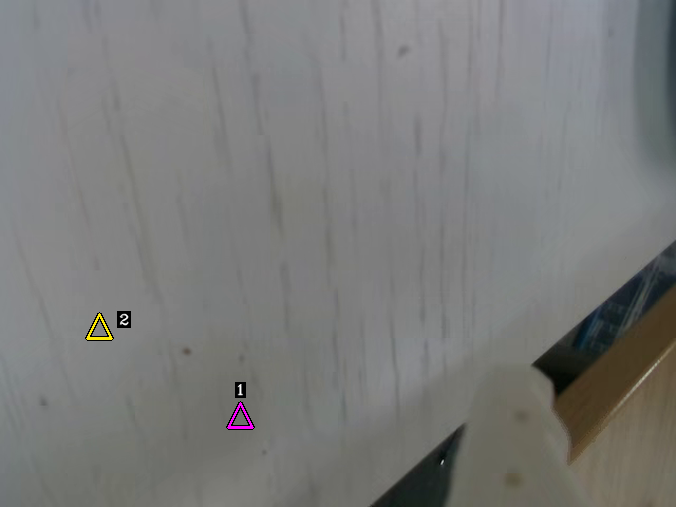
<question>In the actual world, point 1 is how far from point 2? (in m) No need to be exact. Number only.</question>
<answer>0.06</answer>
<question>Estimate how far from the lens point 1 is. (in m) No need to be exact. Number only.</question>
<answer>0.22</answer>
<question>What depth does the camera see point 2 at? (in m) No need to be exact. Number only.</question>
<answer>0.18</answer>
